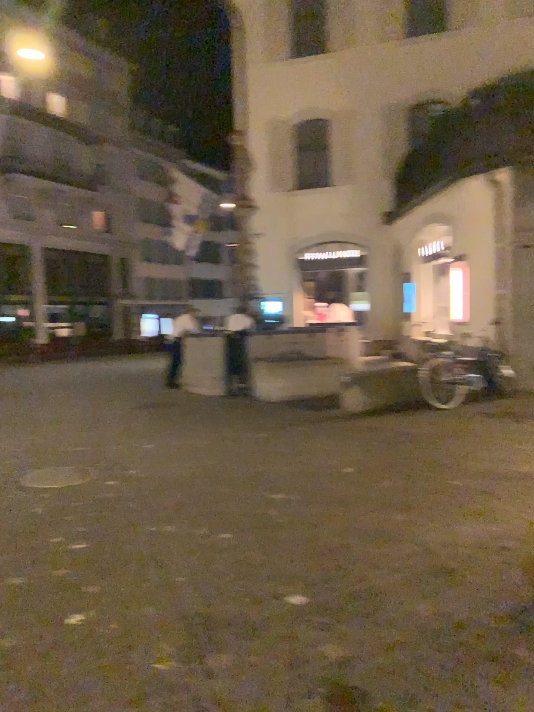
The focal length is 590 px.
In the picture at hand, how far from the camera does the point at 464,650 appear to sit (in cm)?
258

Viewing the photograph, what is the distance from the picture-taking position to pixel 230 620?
2967mm

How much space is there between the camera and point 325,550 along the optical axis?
12.0 ft

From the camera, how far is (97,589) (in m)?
3.35

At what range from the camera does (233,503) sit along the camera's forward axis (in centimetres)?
463

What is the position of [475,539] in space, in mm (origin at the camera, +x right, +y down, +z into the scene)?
(1297, 1183, 3656)

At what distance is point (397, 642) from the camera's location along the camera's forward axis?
8.81 feet

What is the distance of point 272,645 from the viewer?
2.73 meters

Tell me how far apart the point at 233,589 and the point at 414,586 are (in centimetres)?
98

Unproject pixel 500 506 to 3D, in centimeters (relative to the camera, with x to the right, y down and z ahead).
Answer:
(163, 110, 411)

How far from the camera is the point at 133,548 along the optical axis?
3.92m

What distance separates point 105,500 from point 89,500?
0.14 meters

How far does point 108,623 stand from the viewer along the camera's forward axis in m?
2.99

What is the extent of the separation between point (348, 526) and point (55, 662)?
79.9 inches

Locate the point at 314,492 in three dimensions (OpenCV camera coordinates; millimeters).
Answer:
(385, 1144, 4695)
